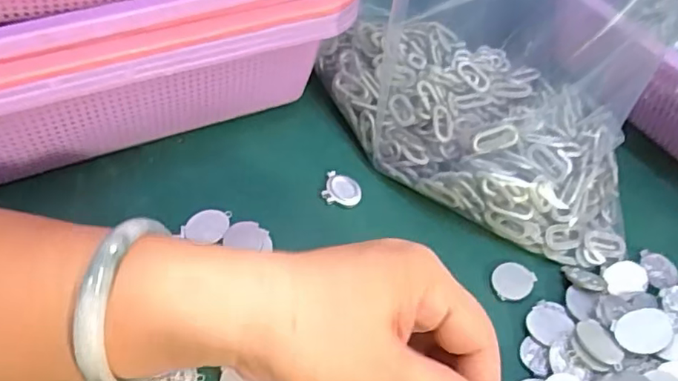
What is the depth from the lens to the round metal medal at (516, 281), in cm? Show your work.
Opposite edges: (490, 280), (537, 280)
True size parallel to the image plane: about 2.6 cm
Size in pixels = 537 - 490 = 47 px
Focal length: about 580 px
Depth = focal length * true size / size in pixels = 580 * 2.6 / 47 = 32.1 cm
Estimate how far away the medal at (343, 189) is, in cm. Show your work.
Opposite edges: (325, 185), (362, 196)
True size parallel to the image plane: about 2.3 cm
Size in pixels = sqrt((362 - 325)^2 + (196 - 185)^2) = 39 px
Depth = focal length * true size / size in pixels = 580 * 2.3 / 39 = 34.2 cm
